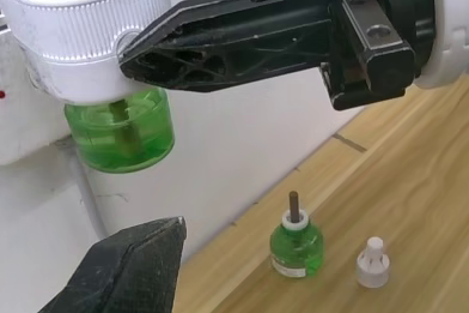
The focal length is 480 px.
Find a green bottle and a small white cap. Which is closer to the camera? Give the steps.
Green bottle: pixel (119, 130), depth ≈ 19.7 cm
Small white cap: pixel (372, 262), depth ≈ 37.6 cm
Compare the depths: 19.7 < 37.6
Closer: green bottle
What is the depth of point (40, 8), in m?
0.155
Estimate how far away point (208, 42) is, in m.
0.154
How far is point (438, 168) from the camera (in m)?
0.495
